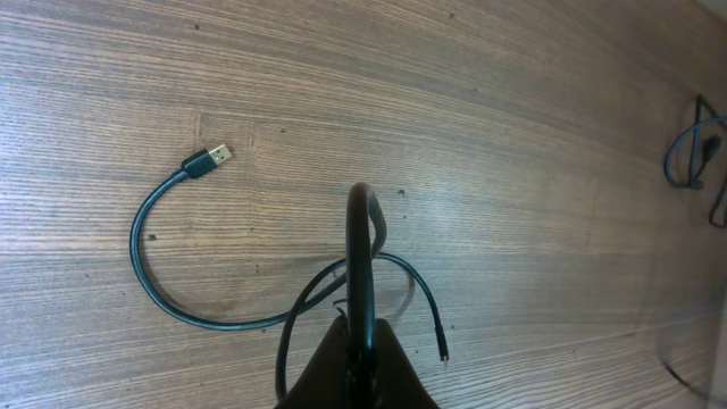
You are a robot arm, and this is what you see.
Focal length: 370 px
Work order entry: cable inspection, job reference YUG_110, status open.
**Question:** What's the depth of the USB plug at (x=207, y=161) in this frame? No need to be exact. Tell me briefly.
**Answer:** I'd estimate 26 cm.

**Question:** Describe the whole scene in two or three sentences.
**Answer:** A dark cable with a USB connector lies curled on a brown wood-grain surface. A black gripper-like part reaches in from the bottom of the view, in front of the cable. More dark cable is visible near the right edge.

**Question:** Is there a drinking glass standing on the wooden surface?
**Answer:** No, there isn't.

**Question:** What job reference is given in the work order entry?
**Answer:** The job reference is YUG_110.

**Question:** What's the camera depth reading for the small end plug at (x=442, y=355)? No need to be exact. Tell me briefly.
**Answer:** About 37 cm.

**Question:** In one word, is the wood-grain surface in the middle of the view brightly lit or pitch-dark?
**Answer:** Bright

